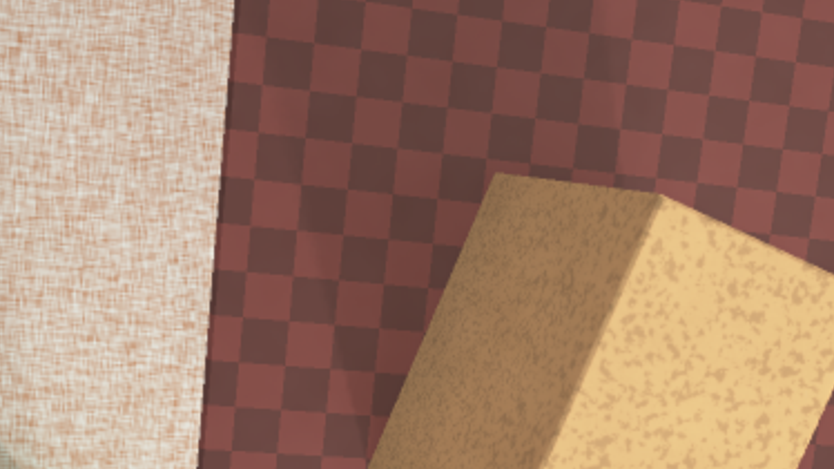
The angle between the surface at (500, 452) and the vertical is 0 deg.
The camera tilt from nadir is 9 deg.
